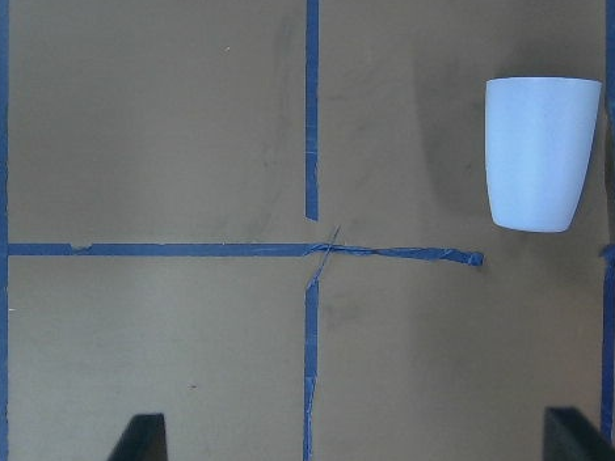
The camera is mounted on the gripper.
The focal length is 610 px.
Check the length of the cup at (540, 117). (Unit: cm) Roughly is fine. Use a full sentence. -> The length of the cup at (540, 117) is about 11 centimeters.
